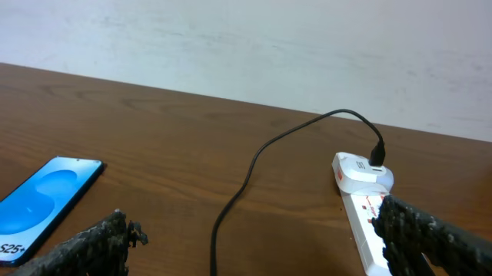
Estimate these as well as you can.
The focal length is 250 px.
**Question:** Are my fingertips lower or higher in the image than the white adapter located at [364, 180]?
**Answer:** Lower

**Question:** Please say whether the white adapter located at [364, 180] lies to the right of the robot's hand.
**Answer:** Yep

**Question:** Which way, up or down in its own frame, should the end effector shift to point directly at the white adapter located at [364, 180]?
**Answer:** Down

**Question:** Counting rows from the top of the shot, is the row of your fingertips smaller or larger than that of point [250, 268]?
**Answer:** Smaller

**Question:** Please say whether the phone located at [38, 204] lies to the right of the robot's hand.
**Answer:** Nope

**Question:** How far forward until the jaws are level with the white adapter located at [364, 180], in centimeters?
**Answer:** 19.8 centimeters

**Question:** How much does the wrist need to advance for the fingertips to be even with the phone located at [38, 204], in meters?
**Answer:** 0.151 meters

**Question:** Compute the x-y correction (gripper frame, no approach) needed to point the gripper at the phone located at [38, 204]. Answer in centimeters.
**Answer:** Left 23.5 centimeters, then down 11.6 centimeters

